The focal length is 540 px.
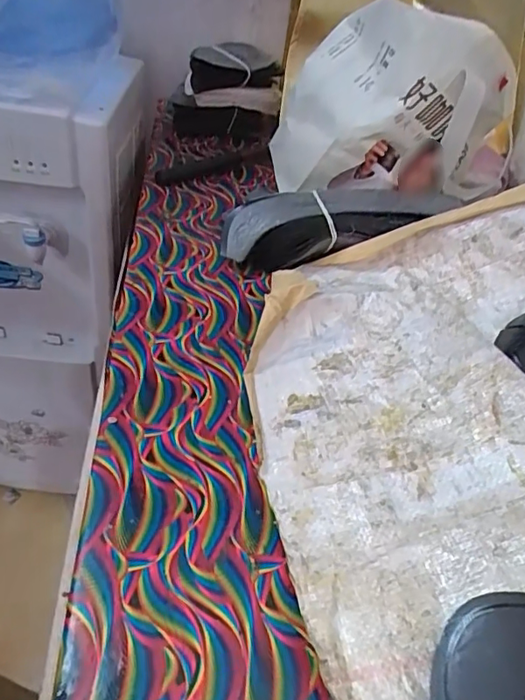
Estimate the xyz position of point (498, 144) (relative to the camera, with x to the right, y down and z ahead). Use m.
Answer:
(0.349, -0.303, 0.803)

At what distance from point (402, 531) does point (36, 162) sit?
53.0cm

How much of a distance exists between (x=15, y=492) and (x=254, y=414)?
84.8cm

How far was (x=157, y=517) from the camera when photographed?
1.184 feet

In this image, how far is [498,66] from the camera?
0.591 meters

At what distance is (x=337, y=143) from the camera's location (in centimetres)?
63.0

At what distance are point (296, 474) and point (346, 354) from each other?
144mm

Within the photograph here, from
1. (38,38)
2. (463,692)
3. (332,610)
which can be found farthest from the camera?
(38,38)

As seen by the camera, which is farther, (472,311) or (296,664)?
(472,311)

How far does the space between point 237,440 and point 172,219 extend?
316 mm

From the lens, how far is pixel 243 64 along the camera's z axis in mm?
796

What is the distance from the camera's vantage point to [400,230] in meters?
0.566

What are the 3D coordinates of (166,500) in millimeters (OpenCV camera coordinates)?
(-65, 102, 371)

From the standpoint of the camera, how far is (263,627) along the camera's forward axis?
323mm

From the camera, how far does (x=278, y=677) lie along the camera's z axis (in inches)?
12.02

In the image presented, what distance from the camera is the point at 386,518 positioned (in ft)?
1.247

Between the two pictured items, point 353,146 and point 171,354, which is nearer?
point 171,354

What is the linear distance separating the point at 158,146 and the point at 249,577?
1.964 feet

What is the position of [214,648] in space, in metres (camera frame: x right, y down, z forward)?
(-0.027, 0.170, 0.311)

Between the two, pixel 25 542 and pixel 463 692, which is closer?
pixel 463 692

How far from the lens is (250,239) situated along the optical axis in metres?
0.559

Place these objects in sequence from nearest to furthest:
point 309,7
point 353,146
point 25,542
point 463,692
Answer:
1. point 463,692
2. point 353,146
3. point 309,7
4. point 25,542

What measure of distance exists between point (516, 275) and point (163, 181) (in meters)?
0.442
